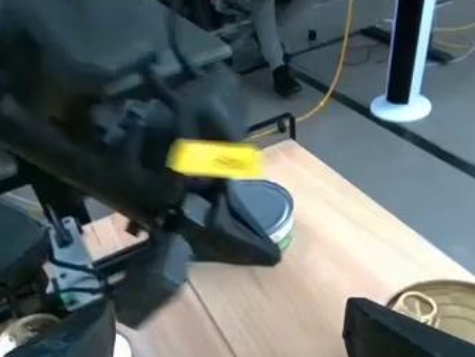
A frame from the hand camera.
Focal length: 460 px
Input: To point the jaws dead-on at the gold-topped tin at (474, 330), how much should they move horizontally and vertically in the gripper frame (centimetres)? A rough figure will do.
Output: right by 15 cm, down by 9 cm
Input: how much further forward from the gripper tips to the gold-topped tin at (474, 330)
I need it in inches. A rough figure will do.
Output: 5 in
